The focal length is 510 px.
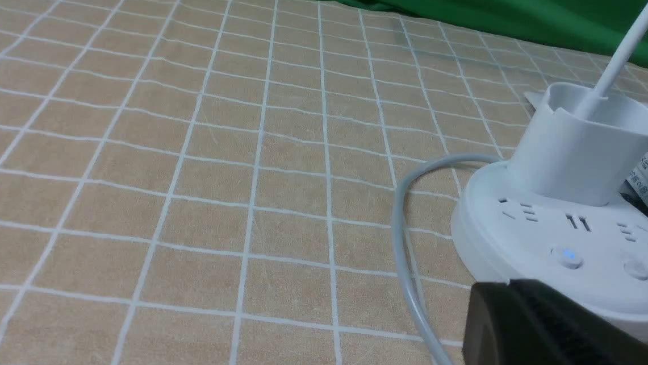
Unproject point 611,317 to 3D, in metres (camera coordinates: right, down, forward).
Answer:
(0.148, 0.070, 0.268)

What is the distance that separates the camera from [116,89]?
39.7 centimetres

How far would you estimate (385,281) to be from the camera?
295 millimetres

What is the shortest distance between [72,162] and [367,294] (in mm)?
202

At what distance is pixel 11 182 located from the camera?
0.985ft

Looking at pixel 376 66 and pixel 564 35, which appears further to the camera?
pixel 564 35

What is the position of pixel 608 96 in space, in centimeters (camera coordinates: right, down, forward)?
(17.9, -5.4, 33.0)

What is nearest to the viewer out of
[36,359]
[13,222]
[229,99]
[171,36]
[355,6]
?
[36,359]

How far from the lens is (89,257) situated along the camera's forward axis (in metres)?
0.269

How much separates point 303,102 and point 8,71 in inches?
9.01

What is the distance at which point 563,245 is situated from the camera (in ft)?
0.977

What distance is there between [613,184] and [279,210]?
212mm

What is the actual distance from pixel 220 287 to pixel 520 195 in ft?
0.645

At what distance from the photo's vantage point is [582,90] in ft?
1.086

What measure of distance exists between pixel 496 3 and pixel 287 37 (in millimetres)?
264

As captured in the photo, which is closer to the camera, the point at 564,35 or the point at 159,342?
the point at 159,342

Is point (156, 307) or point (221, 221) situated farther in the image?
point (221, 221)

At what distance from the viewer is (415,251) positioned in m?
0.318

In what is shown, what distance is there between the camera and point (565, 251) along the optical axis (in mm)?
291

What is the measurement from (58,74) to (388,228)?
282 mm

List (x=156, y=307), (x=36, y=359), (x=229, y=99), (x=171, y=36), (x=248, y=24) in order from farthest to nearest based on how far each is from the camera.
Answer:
(x=248, y=24)
(x=171, y=36)
(x=229, y=99)
(x=156, y=307)
(x=36, y=359)

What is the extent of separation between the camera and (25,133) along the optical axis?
337 mm

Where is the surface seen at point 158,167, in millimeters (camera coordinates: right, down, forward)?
(-109, -10, 336)
